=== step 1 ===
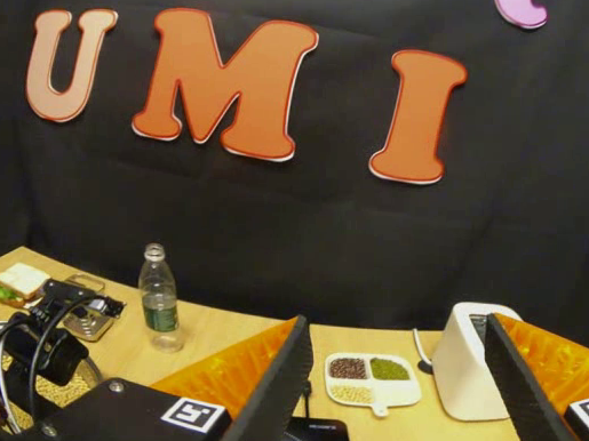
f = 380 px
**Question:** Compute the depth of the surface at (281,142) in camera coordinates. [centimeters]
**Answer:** 70.9 centimetres

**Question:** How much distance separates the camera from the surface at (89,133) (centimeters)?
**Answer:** 70.4 centimetres

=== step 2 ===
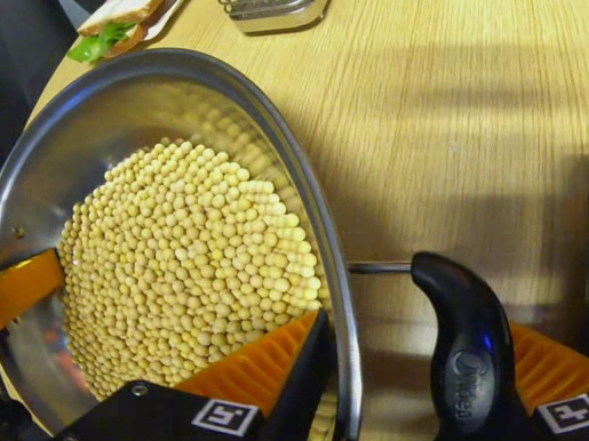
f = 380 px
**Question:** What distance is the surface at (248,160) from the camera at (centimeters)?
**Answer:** 18.4 centimetres

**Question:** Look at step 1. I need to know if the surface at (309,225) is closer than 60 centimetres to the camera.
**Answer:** no

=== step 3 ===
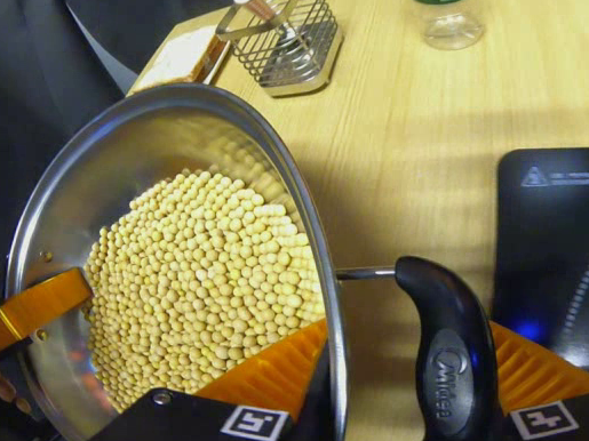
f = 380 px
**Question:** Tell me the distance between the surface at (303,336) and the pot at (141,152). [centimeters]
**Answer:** 16.6 centimetres

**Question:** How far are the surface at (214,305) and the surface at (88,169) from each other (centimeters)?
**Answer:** 13.4 centimetres

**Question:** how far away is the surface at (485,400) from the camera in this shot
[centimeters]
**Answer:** 7.5 centimetres

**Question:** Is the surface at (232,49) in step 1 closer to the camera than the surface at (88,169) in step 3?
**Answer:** no

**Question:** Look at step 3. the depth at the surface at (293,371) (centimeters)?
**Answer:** 10.3 centimetres

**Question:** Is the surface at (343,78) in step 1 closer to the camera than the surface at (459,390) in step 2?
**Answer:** no

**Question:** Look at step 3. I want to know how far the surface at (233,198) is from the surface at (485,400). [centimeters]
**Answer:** 17.3 centimetres

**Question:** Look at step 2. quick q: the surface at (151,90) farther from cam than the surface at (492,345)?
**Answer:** yes

